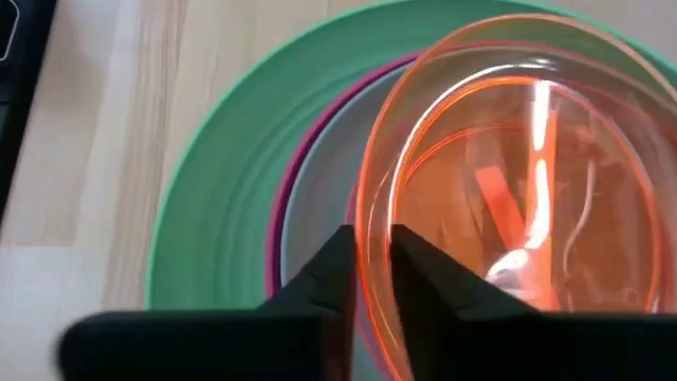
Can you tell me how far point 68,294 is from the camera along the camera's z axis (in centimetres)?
17.2

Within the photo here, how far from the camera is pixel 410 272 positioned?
0.271 feet

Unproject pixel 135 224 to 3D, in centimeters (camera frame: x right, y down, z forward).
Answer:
(-10.5, 1.7, 17.8)

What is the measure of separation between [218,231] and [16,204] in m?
0.127

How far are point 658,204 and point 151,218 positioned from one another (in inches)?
9.10

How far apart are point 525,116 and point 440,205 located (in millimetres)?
56

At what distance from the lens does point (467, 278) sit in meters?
0.071

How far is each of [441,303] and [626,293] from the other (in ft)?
0.379

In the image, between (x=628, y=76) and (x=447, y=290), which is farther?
(x=628, y=76)

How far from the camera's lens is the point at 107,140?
0.621 feet

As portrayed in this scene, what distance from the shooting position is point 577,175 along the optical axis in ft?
0.478

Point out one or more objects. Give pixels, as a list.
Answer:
- small pink-orange plate [370,227]

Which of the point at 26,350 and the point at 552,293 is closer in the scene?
the point at 552,293

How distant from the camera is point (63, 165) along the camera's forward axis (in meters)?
0.188

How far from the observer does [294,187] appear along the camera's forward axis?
137 millimetres

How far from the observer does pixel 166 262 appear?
135mm

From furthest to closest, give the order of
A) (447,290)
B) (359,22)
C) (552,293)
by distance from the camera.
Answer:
1. (359,22)
2. (552,293)
3. (447,290)

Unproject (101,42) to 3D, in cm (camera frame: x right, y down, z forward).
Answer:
(-14.4, -9.0, 20.7)
